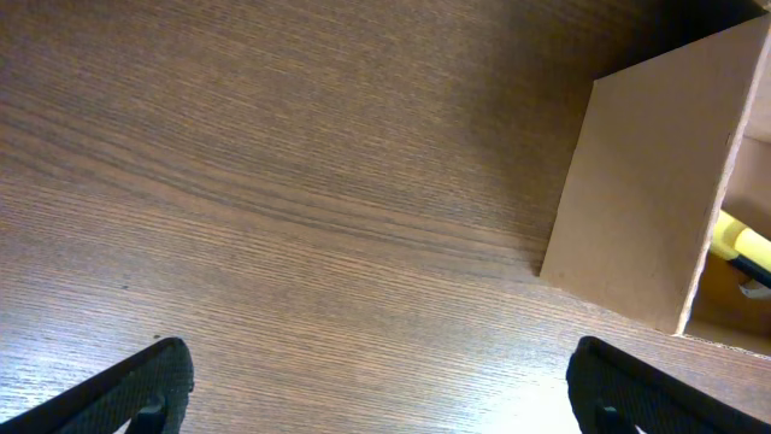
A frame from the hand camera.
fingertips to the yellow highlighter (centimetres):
27.3
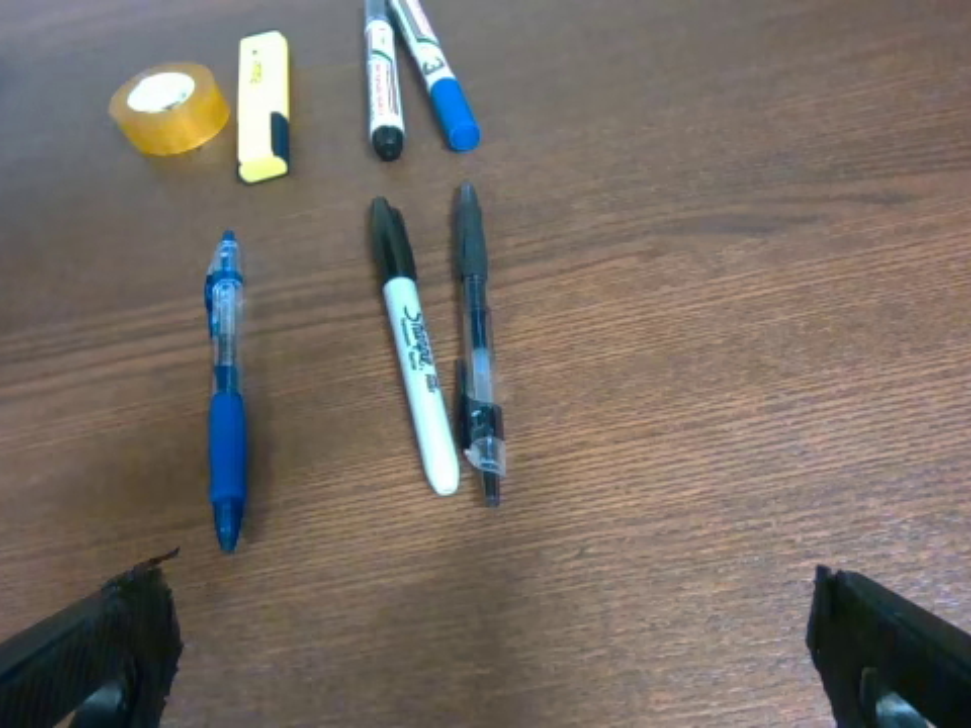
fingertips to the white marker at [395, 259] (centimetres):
18.2
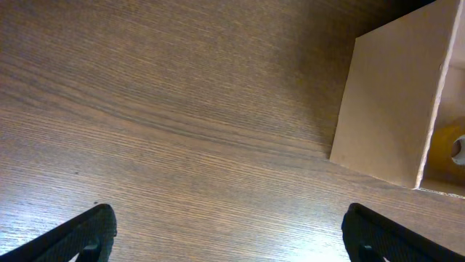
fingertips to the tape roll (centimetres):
29.8
